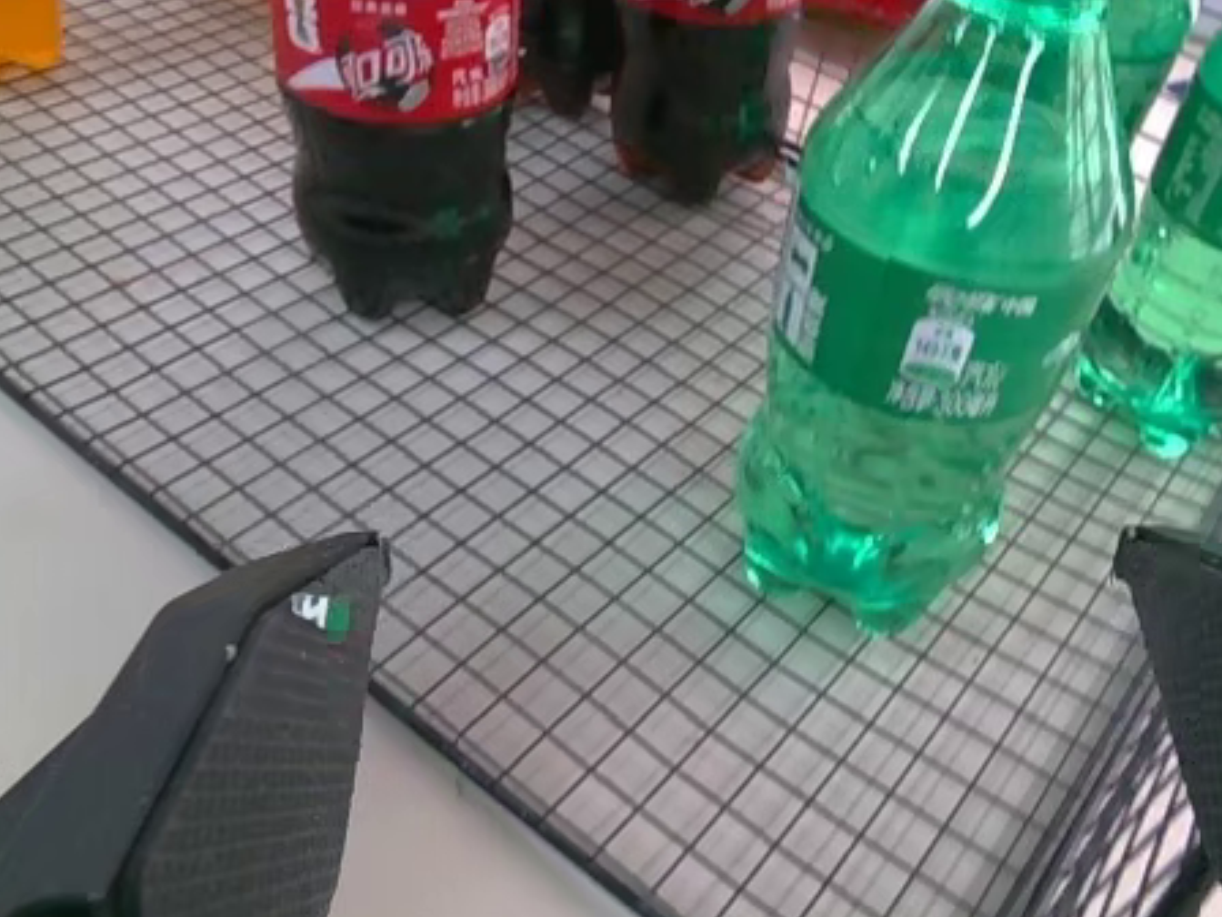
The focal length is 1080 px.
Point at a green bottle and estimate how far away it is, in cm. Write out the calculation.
Position in the image: (936, 279)
Endpoints: (798, 188), (1117, 262)
Size in pixels = √((1117 − 798)² + (262 − 188)²) = 327 px
True size ≈ 5.9 cm
Distance = focal length × true size ÷ size in pixels = 1080 × 5.9 ÷ 327 = 19.5 cm
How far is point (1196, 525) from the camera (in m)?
0.31
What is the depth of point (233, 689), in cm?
6.9
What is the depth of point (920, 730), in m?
0.25
